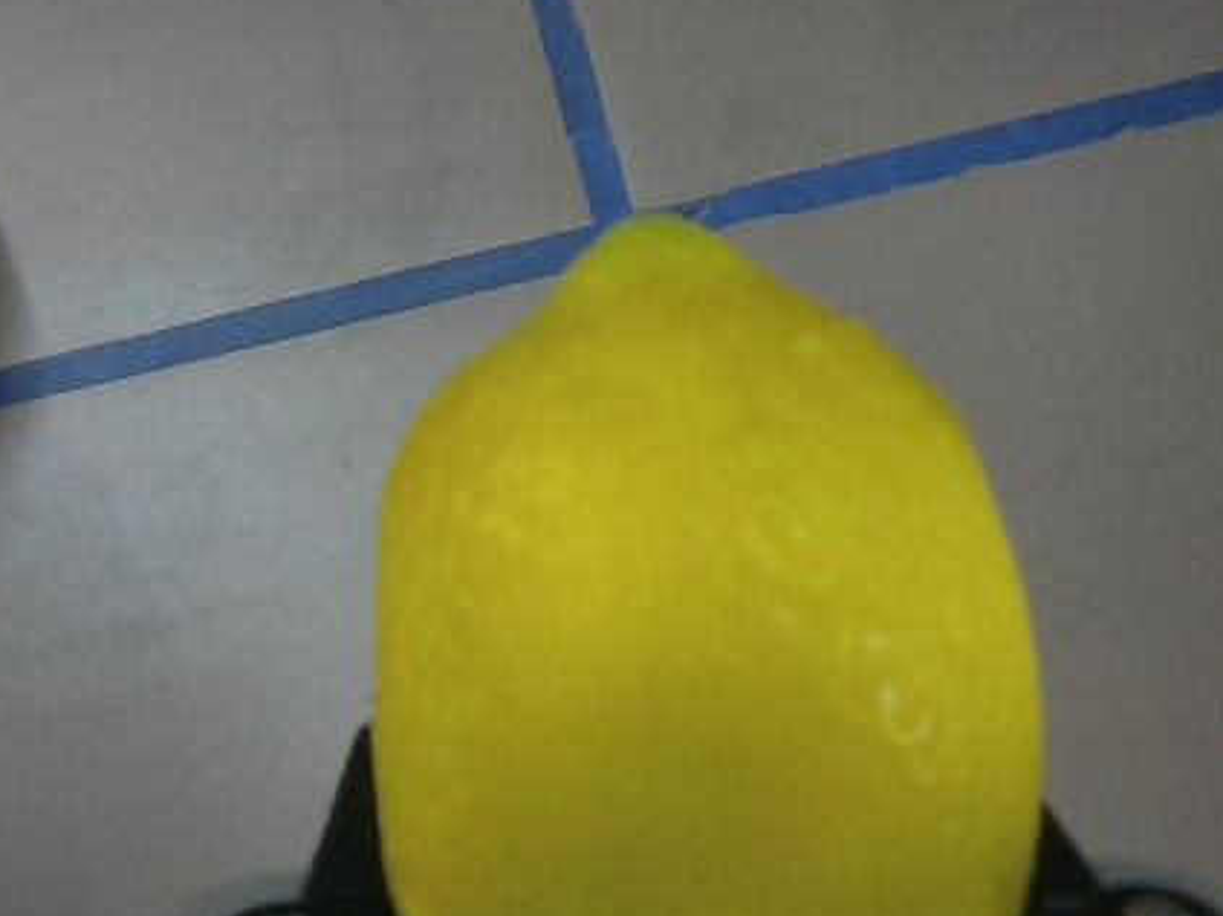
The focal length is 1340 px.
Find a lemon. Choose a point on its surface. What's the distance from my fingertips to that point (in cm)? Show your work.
Where the fingertips would meet: pixel (671, 790), depth: about 16.0 cm
Lemon: pixel (712, 622), depth: about 11.2 cm
Ahead = object depth - fingertip depth = 11.2 - 16.0 = -4.8 cm
Right of the fingertips: about 0.0 cm
Down from the fingertips: about -3.1 cm
Straight-line distance = sqrt(ahead^2 + right^2 + down^2) = sqrt((-4.8)^2 + 0.0^2 + (-3.1)^2) = 5.7 cm
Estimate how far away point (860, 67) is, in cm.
31.1
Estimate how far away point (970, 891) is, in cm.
11.4
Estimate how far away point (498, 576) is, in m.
0.12
